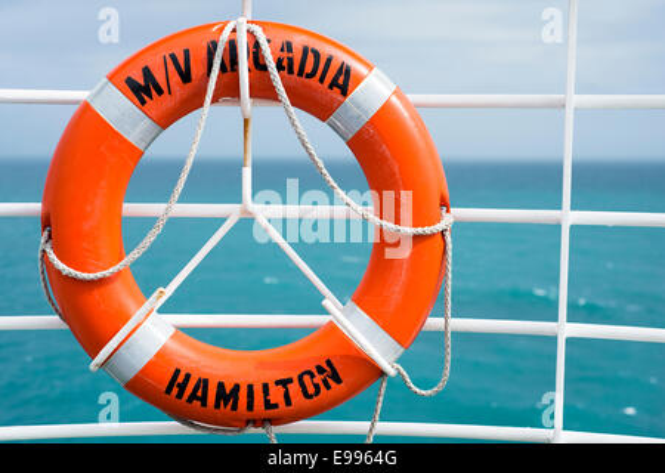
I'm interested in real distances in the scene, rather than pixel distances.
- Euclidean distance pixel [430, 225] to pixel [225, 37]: 0.5 m
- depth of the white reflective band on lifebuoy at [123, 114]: 1.9 m
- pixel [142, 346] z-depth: 1.9 m
